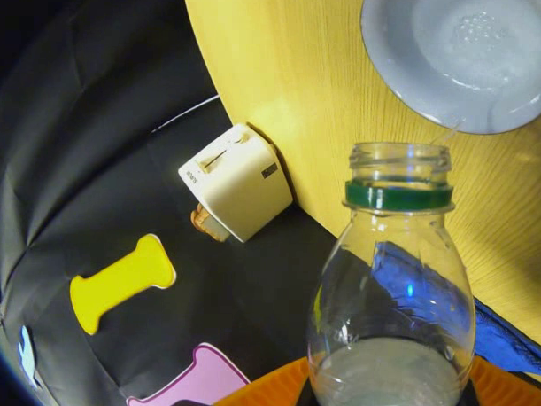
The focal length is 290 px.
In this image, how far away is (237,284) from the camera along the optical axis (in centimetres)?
52.8

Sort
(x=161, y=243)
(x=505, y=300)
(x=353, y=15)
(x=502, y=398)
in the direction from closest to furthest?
(x=502, y=398) → (x=353, y=15) → (x=505, y=300) → (x=161, y=243)

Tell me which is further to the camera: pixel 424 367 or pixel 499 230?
pixel 499 230

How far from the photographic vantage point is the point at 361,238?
81 millimetres

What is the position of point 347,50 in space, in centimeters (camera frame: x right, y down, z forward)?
(4.7, -14.1, 19.5)

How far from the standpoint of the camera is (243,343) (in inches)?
17.13

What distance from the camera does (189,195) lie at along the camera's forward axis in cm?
76.5

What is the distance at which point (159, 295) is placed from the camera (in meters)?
0.55

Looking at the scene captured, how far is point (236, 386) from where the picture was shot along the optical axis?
1.231ft

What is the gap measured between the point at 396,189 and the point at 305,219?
0.54 metres

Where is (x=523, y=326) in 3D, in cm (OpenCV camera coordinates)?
(29.5, 17.7, 21.1)

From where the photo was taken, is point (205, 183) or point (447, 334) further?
point (205, 183)

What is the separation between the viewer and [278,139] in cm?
47.4

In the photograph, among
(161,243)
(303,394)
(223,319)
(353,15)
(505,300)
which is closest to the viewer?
(303,394)

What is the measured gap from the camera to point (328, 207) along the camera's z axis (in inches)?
19.24

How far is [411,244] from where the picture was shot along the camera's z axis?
0.07 meters

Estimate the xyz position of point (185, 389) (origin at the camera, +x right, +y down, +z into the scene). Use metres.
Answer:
(-0.192, 0.341, 0.383)

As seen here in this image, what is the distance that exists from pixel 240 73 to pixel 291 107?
14.7 centimetres

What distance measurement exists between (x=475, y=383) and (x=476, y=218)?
7.02 inches

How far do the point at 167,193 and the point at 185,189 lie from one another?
2.37 inches

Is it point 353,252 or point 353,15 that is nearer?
point 353,252

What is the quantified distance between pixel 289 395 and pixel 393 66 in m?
0.16

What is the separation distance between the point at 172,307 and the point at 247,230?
23.9 centimetres
